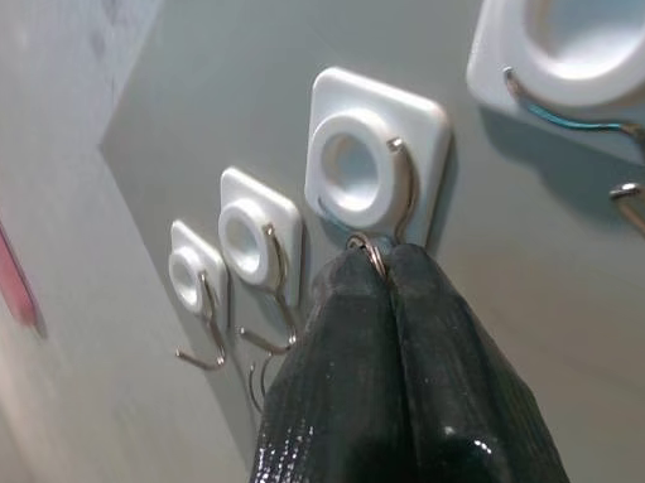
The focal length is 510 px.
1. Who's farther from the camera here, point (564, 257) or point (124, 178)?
point (124, 178)
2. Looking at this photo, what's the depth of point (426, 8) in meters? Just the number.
0.105
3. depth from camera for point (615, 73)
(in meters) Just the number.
0.075
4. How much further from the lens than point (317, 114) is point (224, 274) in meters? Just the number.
0.073
